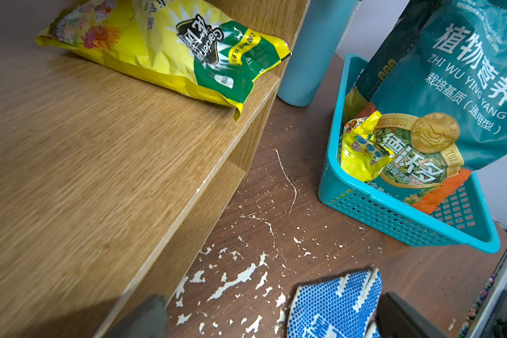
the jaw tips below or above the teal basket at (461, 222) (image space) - below
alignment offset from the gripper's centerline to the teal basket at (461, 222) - right by 30.3 cm, down by 12.6 cm
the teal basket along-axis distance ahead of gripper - 21.8 cm
